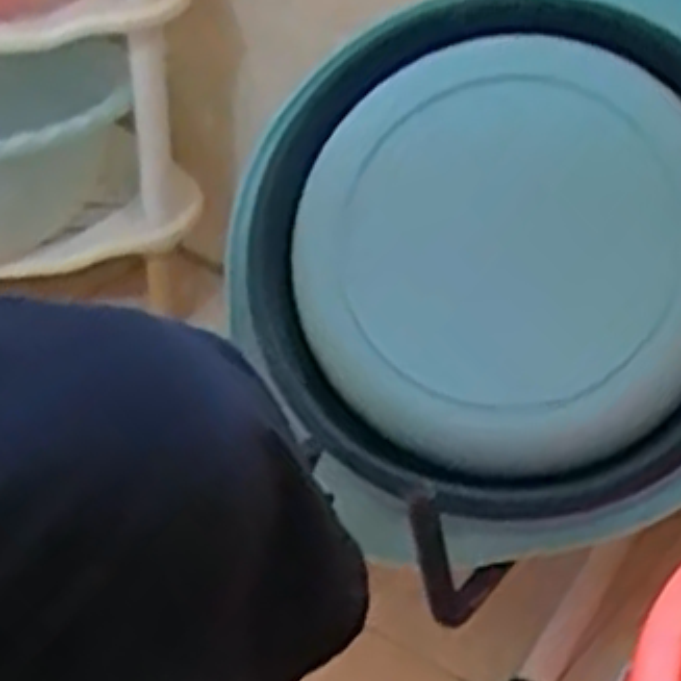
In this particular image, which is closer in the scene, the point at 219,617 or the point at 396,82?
the point at 219,617

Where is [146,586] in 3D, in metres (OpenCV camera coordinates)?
(-0.063, 0.080, 0.428)

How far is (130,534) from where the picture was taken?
41.5 centimetres

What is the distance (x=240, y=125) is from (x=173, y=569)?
2.567 feet

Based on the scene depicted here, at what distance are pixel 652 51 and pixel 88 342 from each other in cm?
52.1

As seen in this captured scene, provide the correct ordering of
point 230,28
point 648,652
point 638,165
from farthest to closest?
point 230,28
point 638,165
point 648,652

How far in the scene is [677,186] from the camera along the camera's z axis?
2.635ft

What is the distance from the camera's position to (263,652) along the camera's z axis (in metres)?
0.474

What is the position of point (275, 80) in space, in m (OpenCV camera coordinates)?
(-0.052, -0.216, 1.114)

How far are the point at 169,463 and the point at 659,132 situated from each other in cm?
49.8

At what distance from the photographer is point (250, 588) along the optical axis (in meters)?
0.452

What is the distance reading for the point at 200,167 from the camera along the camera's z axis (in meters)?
1.209

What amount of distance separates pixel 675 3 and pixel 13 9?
527mm

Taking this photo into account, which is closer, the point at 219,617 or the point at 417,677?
the point at 219,617

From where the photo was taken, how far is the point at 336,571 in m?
0.493

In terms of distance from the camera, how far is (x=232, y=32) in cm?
113.3

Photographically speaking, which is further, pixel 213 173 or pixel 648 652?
pixel 213 173

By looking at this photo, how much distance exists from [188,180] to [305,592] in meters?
0.737

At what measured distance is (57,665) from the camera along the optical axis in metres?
0.430

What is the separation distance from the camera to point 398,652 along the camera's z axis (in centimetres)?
89.2

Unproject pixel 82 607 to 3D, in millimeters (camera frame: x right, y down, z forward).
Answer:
(-82, 86, 423)

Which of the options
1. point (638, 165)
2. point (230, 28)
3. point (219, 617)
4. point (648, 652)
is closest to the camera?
point (219, 617)

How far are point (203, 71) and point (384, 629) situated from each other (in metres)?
0.536
